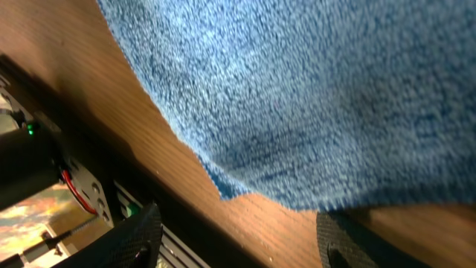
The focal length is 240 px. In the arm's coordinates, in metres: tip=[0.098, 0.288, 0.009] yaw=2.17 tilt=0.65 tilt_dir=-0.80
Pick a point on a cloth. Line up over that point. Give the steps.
Cloth: at (313, 91)
Going straight down, the gripper lands at: (258, 196)
Error right in the image ≈ 0.015 m
Error up in the image ≈ 0.050 m
Image right, in the arm's axes = (cos(yaw), sin(yaw)) = (cos(2.17), sin(2.17)) = (-0.564, 0.826)
Image up, in the arm's axes = (-sin(yaw), cos(yaw)) = (-0.826, -0.564)
Move = error right × image right + error up × image up = 0.015 × (-0.564, 0.826) + 0.050 × (-0.826, -0.564) = (-0.050, -0.016) m
Target = tip + move = (0.098, 0.288) + (-0.050, -0.016) = (0.048, 0.272) m
Distance to move = √((-0.050)² + (-0.016)²) = 0.052 m
Lined up before the move (within 0.02 m)? 0.052 ≥ 0.02, so no
